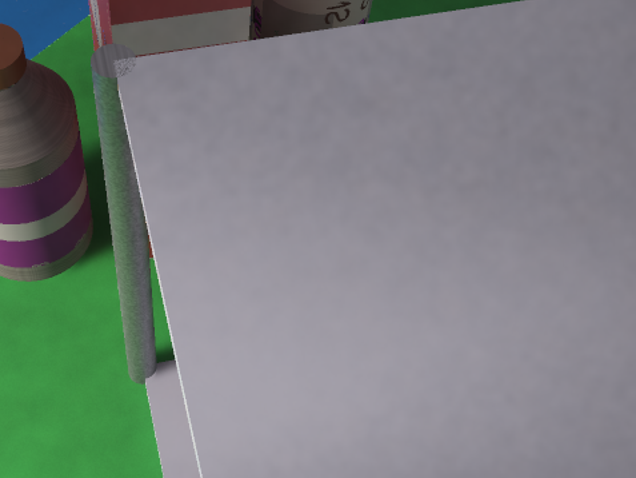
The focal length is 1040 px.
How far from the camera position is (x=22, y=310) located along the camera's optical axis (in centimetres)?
55.9

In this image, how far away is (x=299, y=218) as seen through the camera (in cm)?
31.6

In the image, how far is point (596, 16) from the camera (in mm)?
373

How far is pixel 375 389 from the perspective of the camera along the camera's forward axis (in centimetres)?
28.9

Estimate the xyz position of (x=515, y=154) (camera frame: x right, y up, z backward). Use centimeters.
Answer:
(6.3, 2.7, -33.7)

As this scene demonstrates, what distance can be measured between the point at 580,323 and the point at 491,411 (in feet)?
0.132

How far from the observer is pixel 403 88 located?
347 millimetres

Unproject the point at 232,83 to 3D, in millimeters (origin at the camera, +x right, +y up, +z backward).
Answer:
(-28, 51, -342)

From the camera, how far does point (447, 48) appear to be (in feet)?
1.177

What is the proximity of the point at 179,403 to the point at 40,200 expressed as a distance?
0.412 ft

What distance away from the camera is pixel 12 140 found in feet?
1.559

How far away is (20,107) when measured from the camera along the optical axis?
47.2 centimetres

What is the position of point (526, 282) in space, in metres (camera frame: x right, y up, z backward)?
(0.061, -0.013, -0.312)

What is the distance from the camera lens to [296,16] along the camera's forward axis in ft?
1.921
